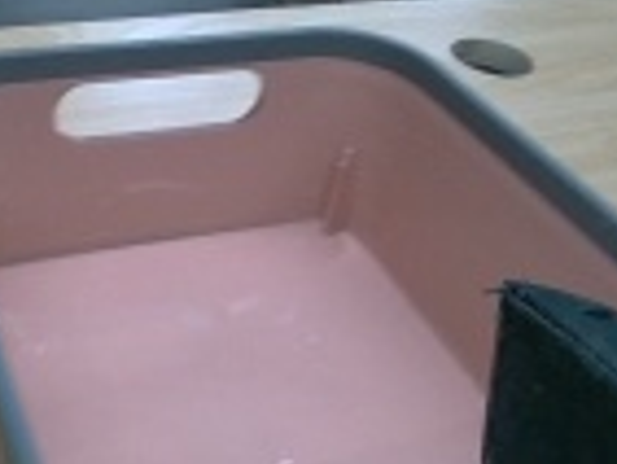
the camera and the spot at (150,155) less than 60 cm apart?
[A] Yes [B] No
A
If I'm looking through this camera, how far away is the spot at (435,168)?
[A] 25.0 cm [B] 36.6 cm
B
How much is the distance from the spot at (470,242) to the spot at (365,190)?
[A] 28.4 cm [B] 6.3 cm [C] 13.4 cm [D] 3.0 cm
B
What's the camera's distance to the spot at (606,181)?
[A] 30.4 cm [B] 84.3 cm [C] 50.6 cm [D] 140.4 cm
C
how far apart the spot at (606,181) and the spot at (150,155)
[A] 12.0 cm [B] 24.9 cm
B
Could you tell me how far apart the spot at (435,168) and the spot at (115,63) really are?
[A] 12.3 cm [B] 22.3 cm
A
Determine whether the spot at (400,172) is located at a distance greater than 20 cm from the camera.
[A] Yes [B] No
A
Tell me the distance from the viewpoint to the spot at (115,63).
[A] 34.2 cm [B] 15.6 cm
A
